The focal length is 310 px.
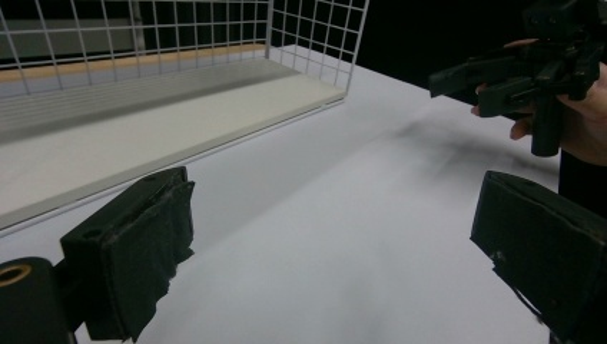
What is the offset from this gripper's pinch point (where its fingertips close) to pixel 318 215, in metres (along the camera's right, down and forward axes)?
(0.001, 0.025, 0.118)

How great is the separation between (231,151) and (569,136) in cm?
34.0

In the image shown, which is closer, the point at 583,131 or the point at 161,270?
the point at 161,270

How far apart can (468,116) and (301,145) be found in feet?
0.96

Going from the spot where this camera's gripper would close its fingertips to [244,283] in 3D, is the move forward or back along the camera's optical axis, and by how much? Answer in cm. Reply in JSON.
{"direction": "forward", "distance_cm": 6.2}

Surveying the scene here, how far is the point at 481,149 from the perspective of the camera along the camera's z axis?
37.1 centimetres

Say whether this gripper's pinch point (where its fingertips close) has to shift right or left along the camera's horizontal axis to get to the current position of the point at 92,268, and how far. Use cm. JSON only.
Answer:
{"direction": "left", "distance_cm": 4.9}

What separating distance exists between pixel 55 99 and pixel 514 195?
35.3cm

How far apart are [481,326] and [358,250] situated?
81 millimetres

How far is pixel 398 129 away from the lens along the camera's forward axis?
1.262ft

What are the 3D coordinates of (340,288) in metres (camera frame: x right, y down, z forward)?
(0.021, 0.068, 0.182)

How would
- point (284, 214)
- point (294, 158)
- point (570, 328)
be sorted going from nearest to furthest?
point (570, 328) → point (284, 214) → point (294, 158)

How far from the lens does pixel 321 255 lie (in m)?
0.20

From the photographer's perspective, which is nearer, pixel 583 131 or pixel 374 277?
pixel 374 277

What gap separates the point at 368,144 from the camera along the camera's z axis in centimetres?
33.9

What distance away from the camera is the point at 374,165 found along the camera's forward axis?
0.30 metres

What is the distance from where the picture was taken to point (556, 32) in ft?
0.90

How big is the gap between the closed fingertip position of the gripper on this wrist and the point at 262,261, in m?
0.10

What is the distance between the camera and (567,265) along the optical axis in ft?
0.21

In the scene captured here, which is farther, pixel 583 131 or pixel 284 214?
pixel 583 131

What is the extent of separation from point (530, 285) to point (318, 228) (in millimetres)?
153

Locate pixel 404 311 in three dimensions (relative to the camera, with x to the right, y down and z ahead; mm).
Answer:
(57, 79, 176)

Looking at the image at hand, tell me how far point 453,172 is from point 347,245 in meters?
0.17

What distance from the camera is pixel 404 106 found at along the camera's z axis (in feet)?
1.49

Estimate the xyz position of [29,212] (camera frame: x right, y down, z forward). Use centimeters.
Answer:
(-16.1, 2.4, 18.1)

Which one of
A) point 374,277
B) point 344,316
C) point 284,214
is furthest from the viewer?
point 284,214

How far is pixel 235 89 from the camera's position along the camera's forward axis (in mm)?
366
